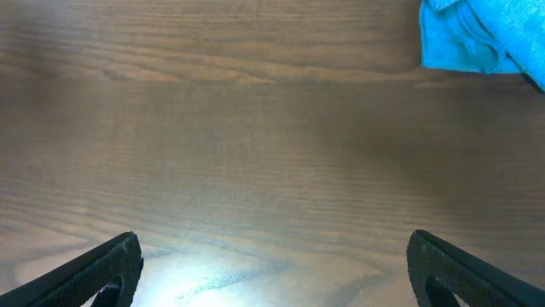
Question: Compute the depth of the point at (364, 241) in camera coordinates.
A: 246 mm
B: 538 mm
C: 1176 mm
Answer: A

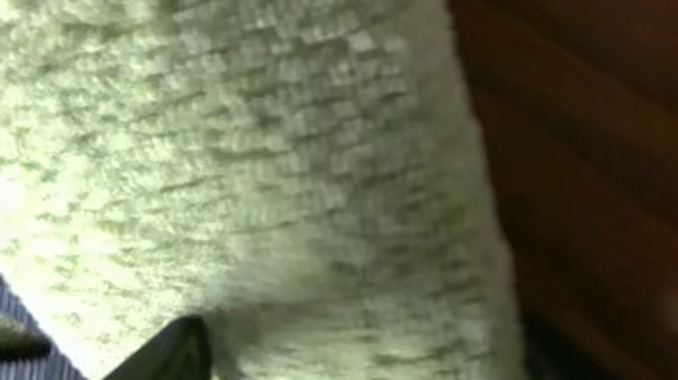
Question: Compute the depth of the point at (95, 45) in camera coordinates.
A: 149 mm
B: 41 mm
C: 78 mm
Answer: C

